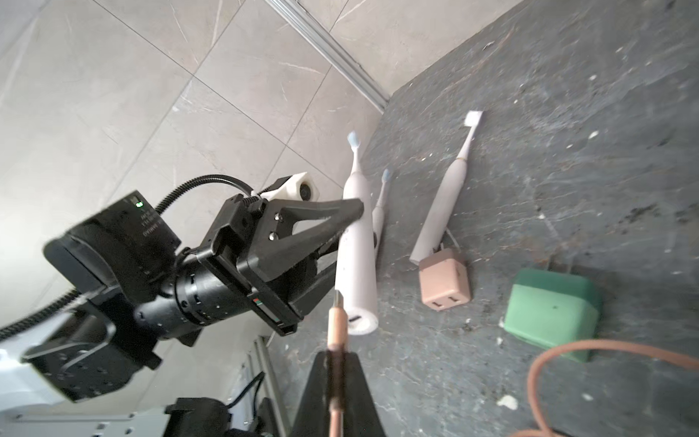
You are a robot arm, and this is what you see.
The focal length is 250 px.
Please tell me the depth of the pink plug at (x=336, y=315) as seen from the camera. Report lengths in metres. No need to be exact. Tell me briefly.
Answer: Somewhere near 0.10 metres.
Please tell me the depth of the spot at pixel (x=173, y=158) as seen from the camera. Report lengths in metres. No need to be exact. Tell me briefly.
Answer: Somewhere near 0.55 metres.
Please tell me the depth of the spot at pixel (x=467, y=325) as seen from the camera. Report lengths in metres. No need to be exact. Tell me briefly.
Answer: Somewhere near 0.23 metres.
